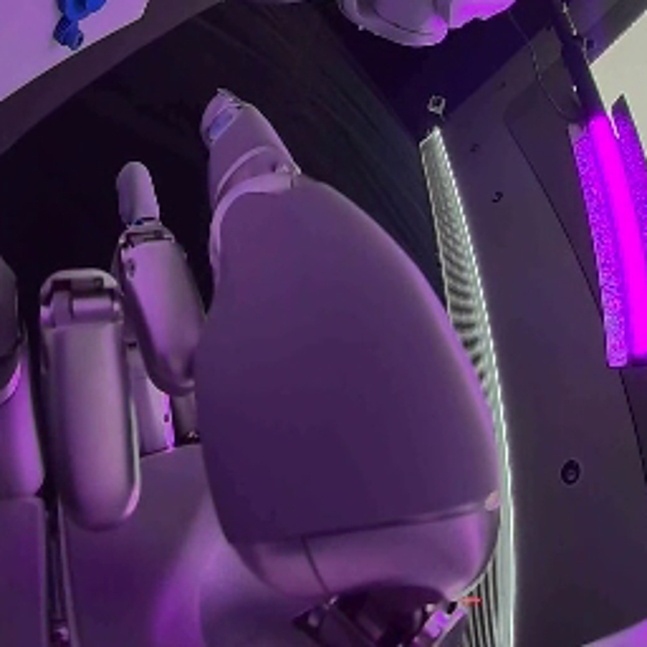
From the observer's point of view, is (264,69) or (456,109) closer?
(264,69)

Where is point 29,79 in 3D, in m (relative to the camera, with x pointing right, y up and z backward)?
(-0.234, 0.155, -0.173)

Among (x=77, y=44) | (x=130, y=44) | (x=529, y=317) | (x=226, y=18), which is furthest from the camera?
(x=529, y=317)

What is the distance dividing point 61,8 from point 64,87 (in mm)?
135

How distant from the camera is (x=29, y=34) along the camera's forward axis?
0.139m

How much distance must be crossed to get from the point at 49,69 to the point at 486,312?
188.1 cm

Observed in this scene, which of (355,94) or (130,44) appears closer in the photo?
(130,44)

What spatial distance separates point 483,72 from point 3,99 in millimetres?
2994

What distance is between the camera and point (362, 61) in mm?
2307

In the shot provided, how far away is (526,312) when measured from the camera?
1.545 meters

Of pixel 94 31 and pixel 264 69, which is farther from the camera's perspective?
pixel 264 69

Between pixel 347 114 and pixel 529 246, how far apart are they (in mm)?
1180

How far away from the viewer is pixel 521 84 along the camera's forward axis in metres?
2.033

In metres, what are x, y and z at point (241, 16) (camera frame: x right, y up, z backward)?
(-0.345, 1.197, -1.341)

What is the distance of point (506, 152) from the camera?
1.976 metres

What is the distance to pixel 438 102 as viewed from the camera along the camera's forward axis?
95.43 inches

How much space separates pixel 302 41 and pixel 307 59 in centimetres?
13.6

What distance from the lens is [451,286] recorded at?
6.496 feet

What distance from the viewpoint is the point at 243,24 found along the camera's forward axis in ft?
4.400

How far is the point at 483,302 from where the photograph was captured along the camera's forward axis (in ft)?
5.758

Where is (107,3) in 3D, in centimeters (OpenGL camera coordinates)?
(-19.1, 23.8, -21.1)

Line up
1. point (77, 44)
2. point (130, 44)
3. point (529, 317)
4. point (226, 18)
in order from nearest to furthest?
point (77, 44)
point (130, 44)
point (226, 18)
point (529, 317)

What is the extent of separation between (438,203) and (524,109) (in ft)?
2.614
